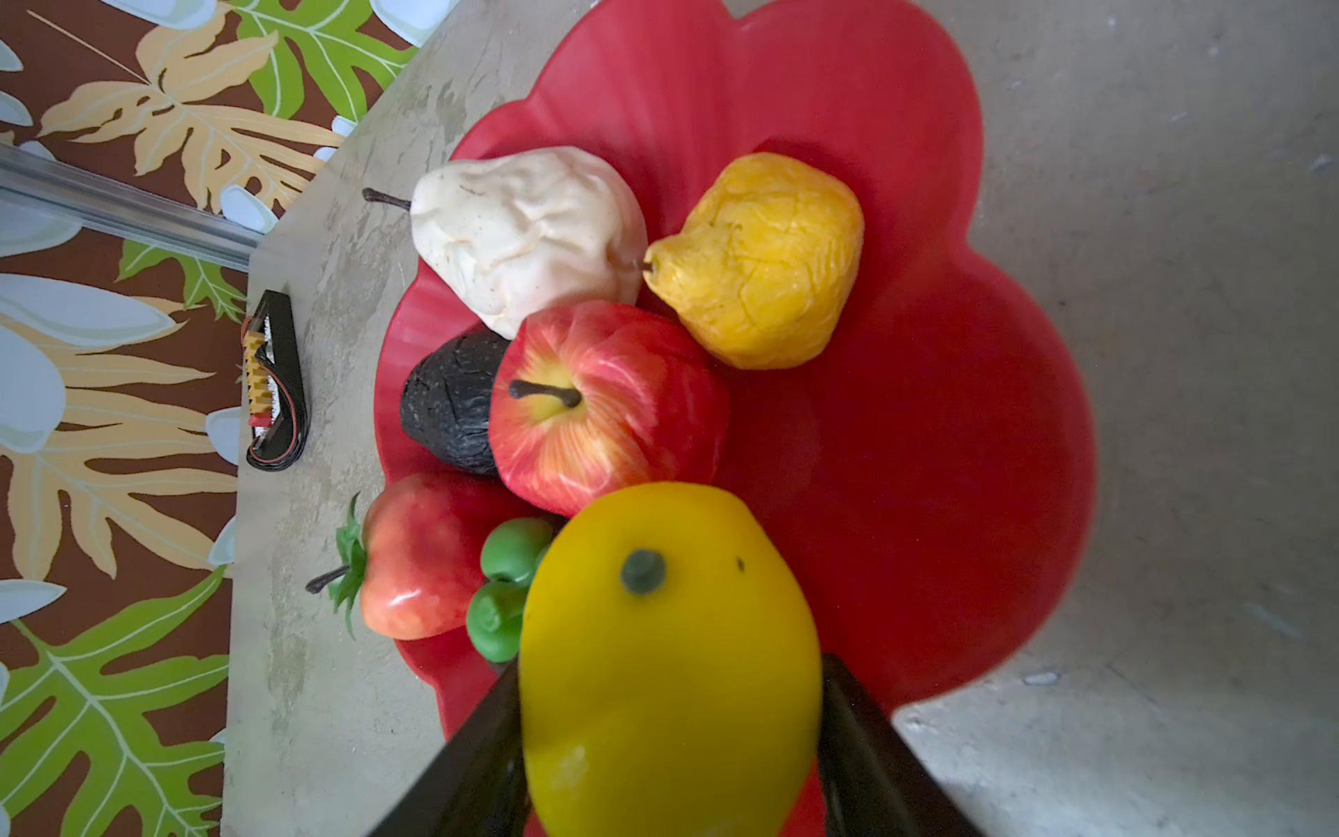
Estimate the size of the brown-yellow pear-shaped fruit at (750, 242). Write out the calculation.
Real size ≈ 4.8 cm
Edge pixels: (703, 196), (835, 324)
Size in the image = √((835 - 703)² + (324 - 196)²) = 184 px
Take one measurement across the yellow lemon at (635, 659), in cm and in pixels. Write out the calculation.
Real size ≈ 5.1 cm
Edge pixels: (519, 659), (819, 659)
Size in the image = 819 - 519 = 300 px
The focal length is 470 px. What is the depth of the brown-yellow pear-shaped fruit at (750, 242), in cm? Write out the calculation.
Depth = focal length · real size / size in the image = 470 · 4.8 / 184 = 12.3 cm
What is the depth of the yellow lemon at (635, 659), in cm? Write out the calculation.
Depth = focal length · real size / size in the image = 470 · 5.1 / 300 = 8.0 cm
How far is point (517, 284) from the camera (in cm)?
15.3
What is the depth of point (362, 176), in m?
0.384
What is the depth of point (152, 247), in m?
0.512
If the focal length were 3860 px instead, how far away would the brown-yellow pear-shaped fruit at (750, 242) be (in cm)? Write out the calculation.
Depth = focal length · real size / size in the image = 3860 · 4.8 / 184 = 100.7 cm
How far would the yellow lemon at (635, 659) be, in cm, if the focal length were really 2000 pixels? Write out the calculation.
Depth = focal length · real size / size in the image = 2000 · 5.1 / 300 = 34.0 cm
